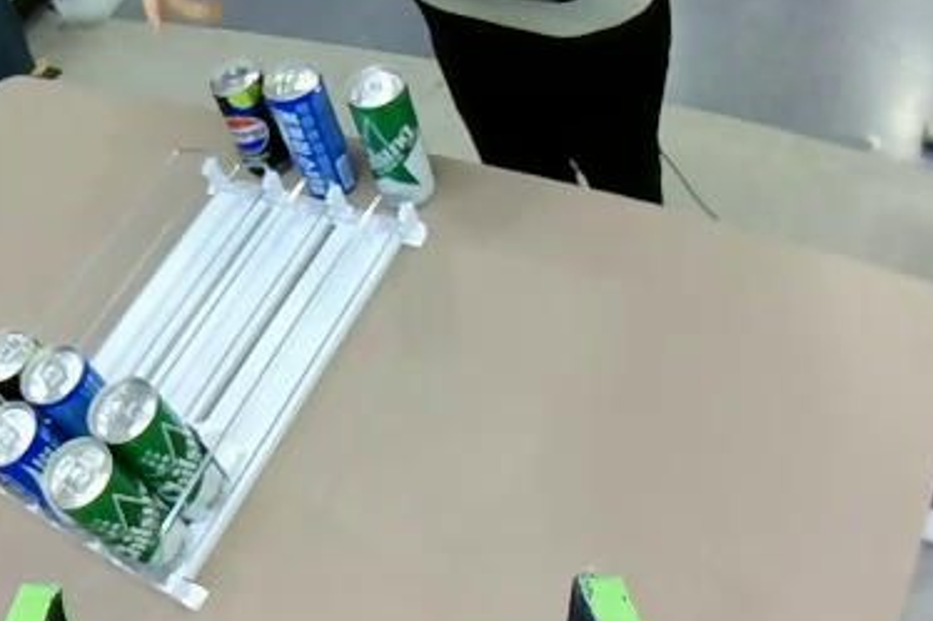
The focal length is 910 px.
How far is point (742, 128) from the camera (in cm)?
194.6
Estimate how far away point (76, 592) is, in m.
0.677
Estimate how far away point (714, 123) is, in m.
1.978
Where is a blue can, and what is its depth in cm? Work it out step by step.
Location: (61, 382)
Opposite edges: (43, 414), (89, 368)
Size in pixels = sqrt((89 - 43)**2 + (414 - 368)**2) = 65 px
True size ~ 4.6 cm
Depth = focal length * true size / size in pixels = 910 * 4.6 / 65 = 64.4 cm
